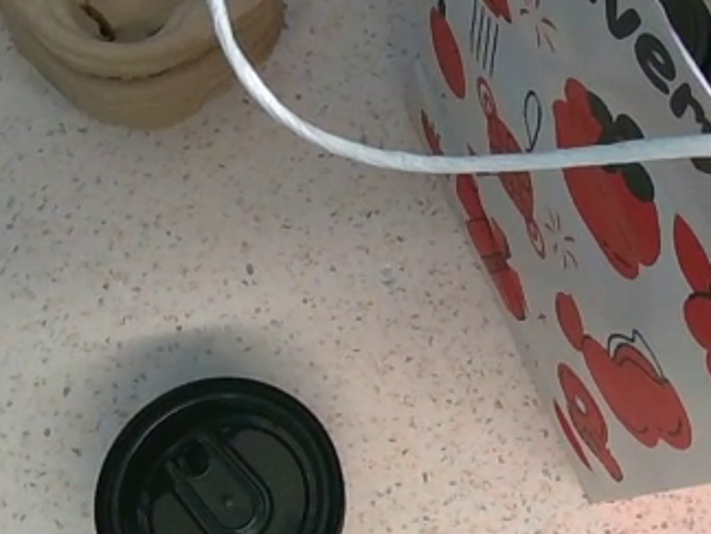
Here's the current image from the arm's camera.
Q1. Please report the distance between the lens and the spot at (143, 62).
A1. 0.337 m

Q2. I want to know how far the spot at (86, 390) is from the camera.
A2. 0.390 m

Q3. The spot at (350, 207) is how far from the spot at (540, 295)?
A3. 0.129 m

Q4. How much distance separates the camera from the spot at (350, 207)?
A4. 0.417 m

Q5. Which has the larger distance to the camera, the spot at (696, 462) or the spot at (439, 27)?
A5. the spot at (439, 27)

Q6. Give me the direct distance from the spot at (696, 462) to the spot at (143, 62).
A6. 0.244 m

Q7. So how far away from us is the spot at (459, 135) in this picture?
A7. 0.341 m

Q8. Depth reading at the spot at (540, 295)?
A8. 0.318 m

